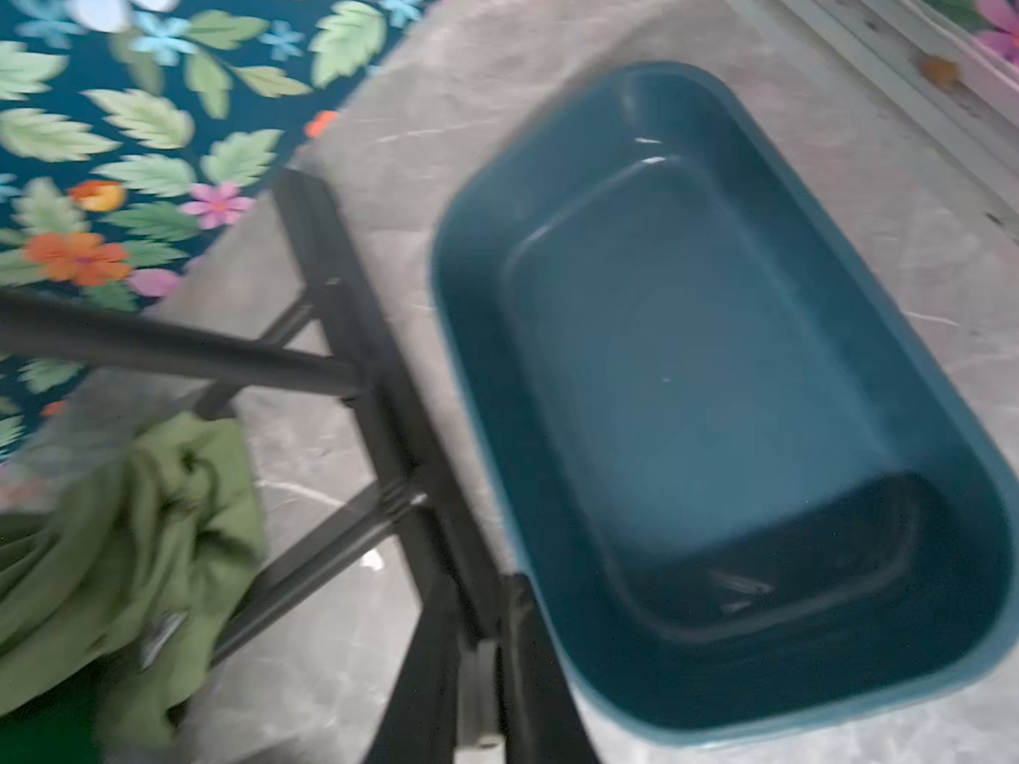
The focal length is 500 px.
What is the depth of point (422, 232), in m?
0.369
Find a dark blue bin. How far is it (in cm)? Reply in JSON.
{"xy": [769, 518], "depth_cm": 22.3}
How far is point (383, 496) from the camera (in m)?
0.291
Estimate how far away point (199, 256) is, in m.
0.537
